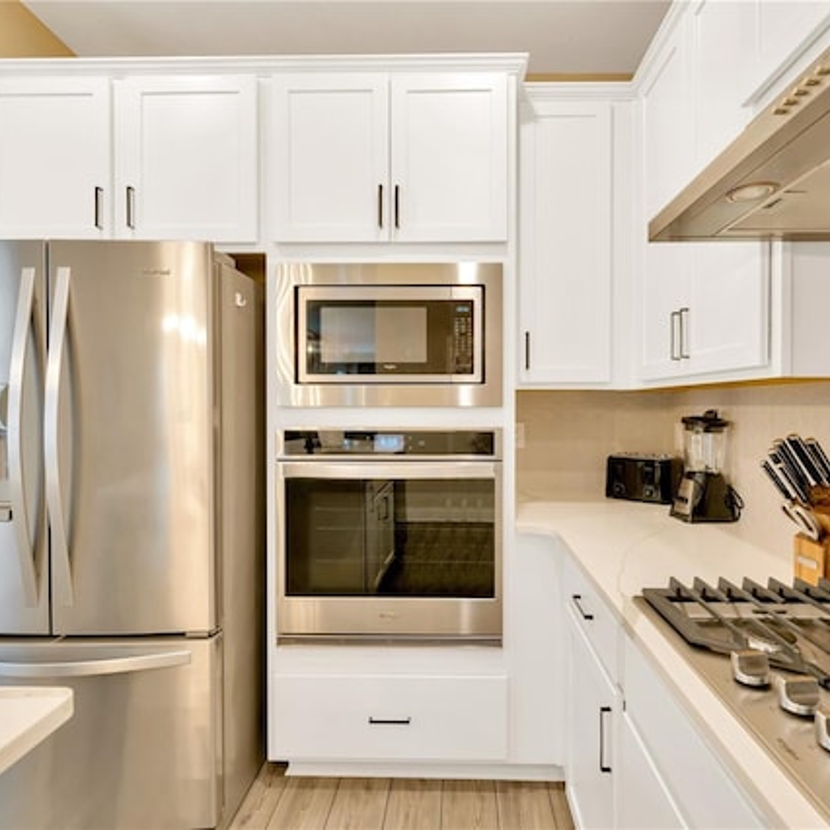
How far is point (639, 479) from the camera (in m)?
2.46
